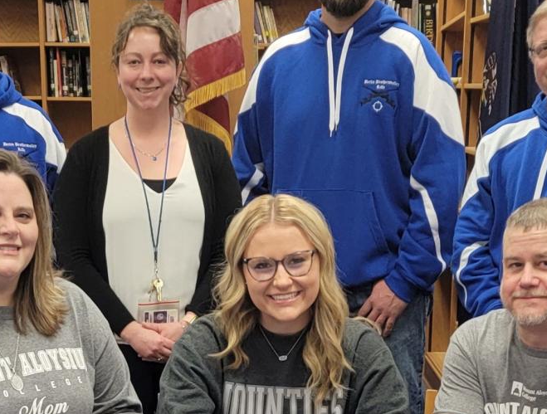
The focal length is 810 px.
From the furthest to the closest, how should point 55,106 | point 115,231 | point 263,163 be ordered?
point 55,106 → point 263,163 → point 115,231

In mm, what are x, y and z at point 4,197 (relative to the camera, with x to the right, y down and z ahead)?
(-579, -22, 1718)

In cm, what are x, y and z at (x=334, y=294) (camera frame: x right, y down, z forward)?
(13, 20, 181)

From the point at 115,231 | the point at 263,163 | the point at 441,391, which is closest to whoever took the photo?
the point at 441,391

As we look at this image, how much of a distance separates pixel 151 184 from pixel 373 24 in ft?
2.76

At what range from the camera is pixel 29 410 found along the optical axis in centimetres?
164

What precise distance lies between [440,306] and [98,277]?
3349 millimetres

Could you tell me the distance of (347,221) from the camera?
2.45 m

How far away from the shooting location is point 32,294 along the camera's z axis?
5.71 feet

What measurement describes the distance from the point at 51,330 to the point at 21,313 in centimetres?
7

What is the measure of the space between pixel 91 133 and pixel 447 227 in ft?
3.54

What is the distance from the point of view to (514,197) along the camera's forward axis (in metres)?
2.36

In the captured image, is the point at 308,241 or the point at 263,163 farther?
the point at 263,163

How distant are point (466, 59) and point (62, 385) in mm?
4046

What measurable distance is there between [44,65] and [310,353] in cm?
505

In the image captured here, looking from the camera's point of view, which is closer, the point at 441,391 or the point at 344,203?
the point at 441,391

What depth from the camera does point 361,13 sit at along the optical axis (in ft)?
8.35

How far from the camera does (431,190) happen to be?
7.98 ft

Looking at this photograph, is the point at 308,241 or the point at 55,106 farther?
the point at 55,106

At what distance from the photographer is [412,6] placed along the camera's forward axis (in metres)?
6.30

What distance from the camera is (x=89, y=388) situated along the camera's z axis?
174 cm

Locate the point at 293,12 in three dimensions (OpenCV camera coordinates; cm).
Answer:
(14, -147, 631)

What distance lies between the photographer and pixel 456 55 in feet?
18.4
